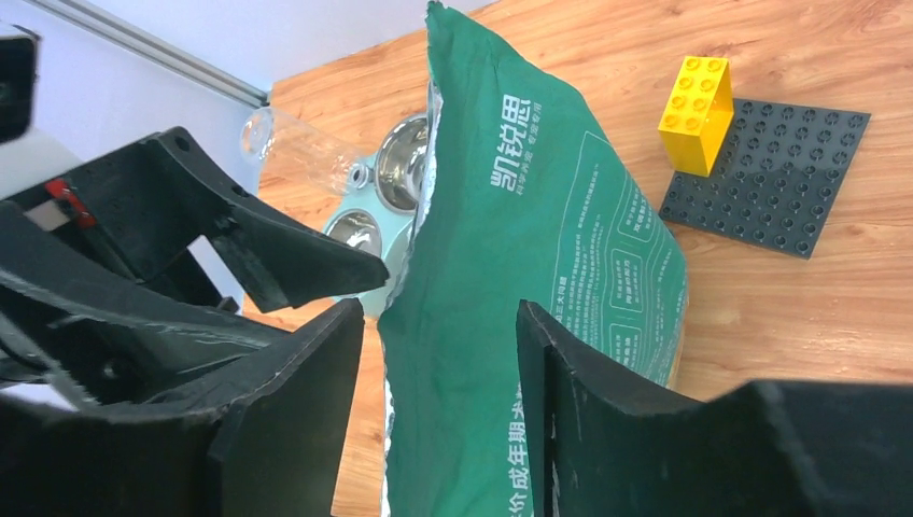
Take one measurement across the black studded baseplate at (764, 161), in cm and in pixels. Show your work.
True span ≈ 12.7 cm
Endpoints: (743, 240), (781, 104)
Span in the image = √((781 - 743)² + (240 - 104)²) = 141 px
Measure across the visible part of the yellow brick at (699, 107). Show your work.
True span ≈ 10.4 cm
Endpoints: (676, 169), (719, 58)
Span in the image = √((719 - 676)² + (169 - 58)²) = 119 px
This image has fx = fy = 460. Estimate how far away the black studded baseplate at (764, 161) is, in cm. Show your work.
Depth = focal length · true span / span in the image = 460 · 12.7 / 141 = 41.4 cm
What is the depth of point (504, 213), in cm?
17.6
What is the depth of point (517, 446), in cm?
18.2
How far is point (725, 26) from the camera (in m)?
0.454
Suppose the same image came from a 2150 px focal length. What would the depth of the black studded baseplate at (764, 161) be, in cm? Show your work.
Depth = focal length · true span / span in the image = 2150 · 12.7 / 141 = 193.7 cm
